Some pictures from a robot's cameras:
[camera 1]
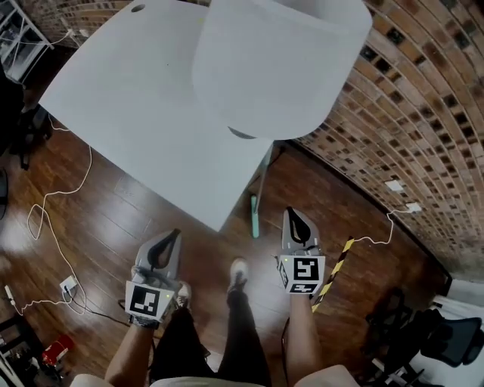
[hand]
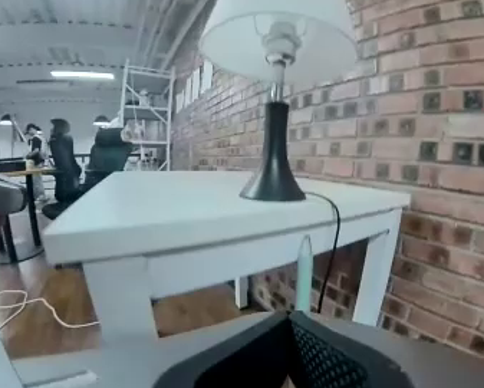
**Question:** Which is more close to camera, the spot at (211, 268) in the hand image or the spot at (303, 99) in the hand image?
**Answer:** spot at (211, 268) in the hand image

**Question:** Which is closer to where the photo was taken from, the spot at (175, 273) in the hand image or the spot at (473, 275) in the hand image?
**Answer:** spot at (175, 273) in the hand image

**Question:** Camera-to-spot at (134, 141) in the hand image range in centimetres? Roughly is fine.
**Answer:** 260

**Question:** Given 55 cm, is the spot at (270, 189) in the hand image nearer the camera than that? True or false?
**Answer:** True

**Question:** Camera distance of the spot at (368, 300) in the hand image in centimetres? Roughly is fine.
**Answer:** 44

